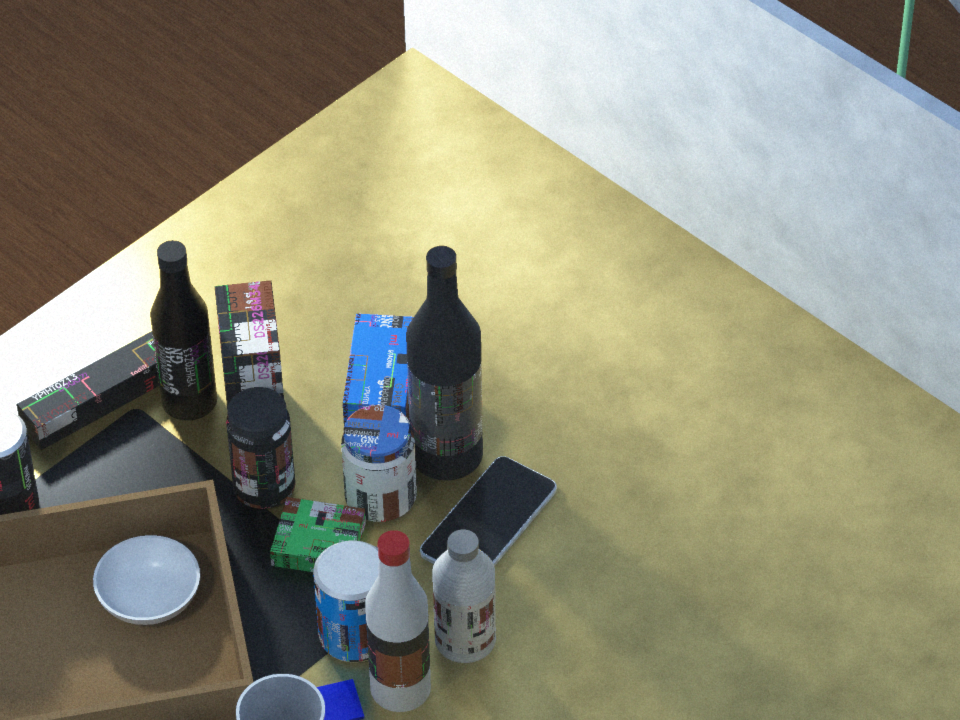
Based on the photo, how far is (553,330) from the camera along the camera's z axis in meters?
3.51

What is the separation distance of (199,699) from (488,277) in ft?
2.22

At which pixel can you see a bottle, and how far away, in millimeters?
(464, 600), 3137 millimeters

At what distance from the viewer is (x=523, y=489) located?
335.0cm

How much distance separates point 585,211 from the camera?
362.6cm

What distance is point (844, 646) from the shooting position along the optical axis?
10.574 ft

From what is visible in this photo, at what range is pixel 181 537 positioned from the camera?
331.9cm

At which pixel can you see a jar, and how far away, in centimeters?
[260,447], 326.6 centimeters

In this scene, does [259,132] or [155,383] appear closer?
[155,383]

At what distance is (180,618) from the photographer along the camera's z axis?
3.25 metres

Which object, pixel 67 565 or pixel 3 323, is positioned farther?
pixel 3 323

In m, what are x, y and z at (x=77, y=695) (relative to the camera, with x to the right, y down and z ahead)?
(-0.398, 0.332, 3.189)

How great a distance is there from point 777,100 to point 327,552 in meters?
0.67

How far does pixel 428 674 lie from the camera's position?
316.4cm

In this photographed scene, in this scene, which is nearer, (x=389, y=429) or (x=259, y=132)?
(x=389, y=429)

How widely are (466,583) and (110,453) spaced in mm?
478

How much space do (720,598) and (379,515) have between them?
36.0 centimetres

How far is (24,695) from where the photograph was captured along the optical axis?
3.19 m

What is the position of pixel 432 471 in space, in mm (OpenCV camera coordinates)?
(-50, 116, 3363)
